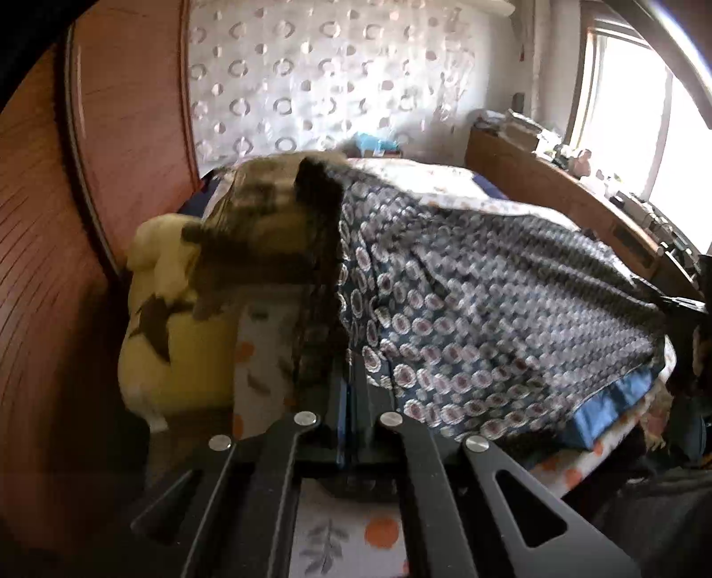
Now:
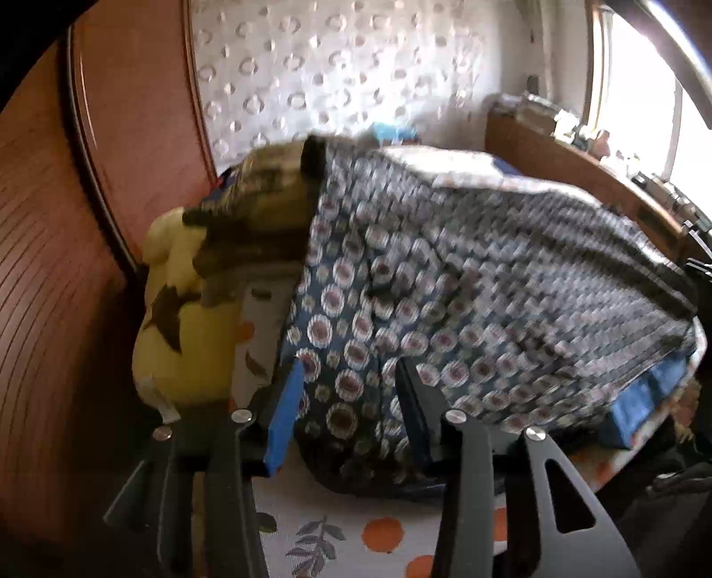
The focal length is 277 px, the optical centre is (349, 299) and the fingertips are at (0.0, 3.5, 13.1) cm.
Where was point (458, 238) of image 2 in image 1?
[443, 258]
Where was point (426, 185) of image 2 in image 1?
[412, 205]
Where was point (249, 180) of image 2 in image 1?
[242, 194]
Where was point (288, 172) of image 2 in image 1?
[281, 190]
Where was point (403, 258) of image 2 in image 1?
[399, 275]
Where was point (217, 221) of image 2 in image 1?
[216, 241]
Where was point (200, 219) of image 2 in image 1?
[198, 237]
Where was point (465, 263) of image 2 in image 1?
[449, 282]
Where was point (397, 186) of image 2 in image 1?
[388, 207]
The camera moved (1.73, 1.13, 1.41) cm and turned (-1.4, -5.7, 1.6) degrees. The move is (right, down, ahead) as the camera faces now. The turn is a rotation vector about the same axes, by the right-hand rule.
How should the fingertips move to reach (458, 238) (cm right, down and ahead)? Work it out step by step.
In image 1: (443, 258)
Lens distortion: too large to triangulate
Estimated depth ≈ 23.6 cm
Right of the camera ≈ 10.0 cm
Down from the camera ≈ -5.6 cm
Offset = (right, down, depth) − fingertips = (10.0, -5.6, 23.6) − (0.0, 3.5, 13.1) = (10.0, -9.1, 10.5) cm
Would the fingertips close on that exact spot? no
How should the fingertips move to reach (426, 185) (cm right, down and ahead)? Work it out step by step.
In image 1: (412, 205)
Lens distortion: too large to triangulate
Estimated depth ≈ 27.6 cm
Right of the camera ≈ 8.4 cm
Down from the camera ≈ -12.5 cm
Offset = (right, down, depth) − fingertips = (8.4, -12.5, 27.6) − (0.0, 3.5, 13.1) = (8.4, -16.0, 14.5) cm
Would the fingertips close on that exact spot? no
